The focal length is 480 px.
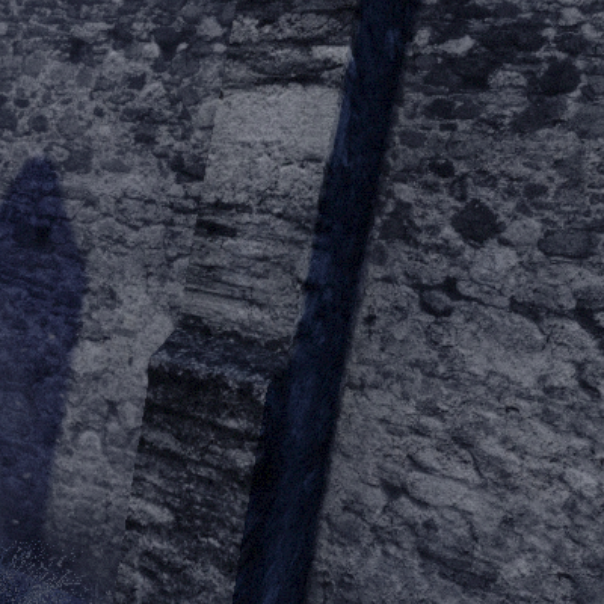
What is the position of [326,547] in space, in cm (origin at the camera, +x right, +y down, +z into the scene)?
(18, 162, 334)

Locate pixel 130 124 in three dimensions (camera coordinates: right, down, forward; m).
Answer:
(-1.36, -1.43, 3.90)

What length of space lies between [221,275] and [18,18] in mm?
3722

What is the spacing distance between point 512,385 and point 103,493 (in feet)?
10.4

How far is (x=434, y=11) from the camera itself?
3046 millimetres

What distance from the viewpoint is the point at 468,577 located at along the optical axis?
302 centimetres

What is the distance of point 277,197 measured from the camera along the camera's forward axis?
2.28 m

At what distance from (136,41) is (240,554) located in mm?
3769

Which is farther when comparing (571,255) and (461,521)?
(461,521)

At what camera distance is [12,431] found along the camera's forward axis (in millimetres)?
4302

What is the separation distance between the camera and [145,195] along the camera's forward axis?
12.6 feet

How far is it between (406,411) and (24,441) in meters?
3.18

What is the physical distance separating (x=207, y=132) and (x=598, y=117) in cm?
268

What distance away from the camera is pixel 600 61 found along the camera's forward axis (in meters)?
2.70

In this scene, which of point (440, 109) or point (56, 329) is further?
point (56, 329)

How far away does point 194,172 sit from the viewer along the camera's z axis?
12.1ft

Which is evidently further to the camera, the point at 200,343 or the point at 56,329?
the point at 56,329

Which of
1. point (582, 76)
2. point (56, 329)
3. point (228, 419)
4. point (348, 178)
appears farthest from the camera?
point (56, 329)

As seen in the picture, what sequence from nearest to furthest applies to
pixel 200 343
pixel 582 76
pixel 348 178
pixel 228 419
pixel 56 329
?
pixel 228 419 < pixel 200 343 < pixel 348 178 < pixel 582 76 < pixel 56 329

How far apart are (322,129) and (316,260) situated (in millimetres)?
622

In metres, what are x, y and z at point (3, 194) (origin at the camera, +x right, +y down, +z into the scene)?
(-2.57, -0.96, 4.36)

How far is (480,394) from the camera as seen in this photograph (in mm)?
2979

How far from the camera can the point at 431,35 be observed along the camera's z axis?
306 cm
